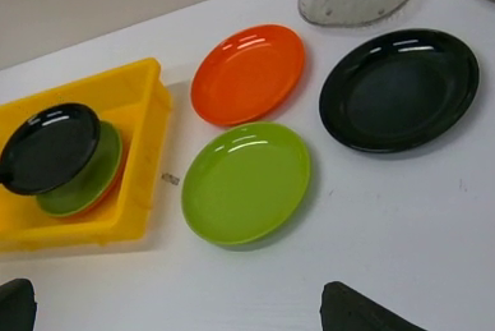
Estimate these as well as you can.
To put the black plate near (403, 87) where the green plate near (248, 180) is, should it go right or left in the photo?
Options: left | right
left
To end up at the orange plate near (253, 70), should the black plate near (403, 87) be nudged left or right?
Options: right | left
left
Based on the photo, is the green plate near (248, 180) too wide to grip with fingers that open to 8.5 centimeters?
Options: No | Yes
Yes
